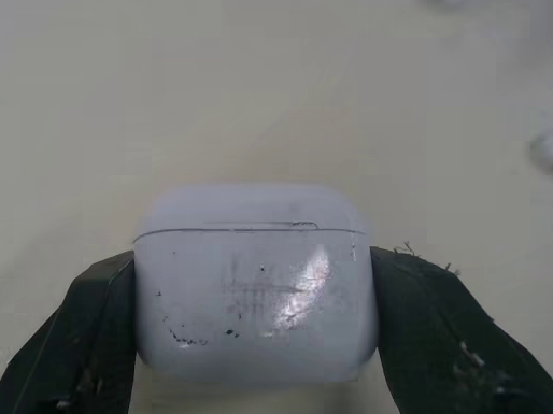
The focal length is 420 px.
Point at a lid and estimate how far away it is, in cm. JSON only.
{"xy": [222, 205], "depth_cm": 9.0}
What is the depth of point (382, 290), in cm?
8.6
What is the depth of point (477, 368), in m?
0.061
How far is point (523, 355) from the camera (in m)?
0.062
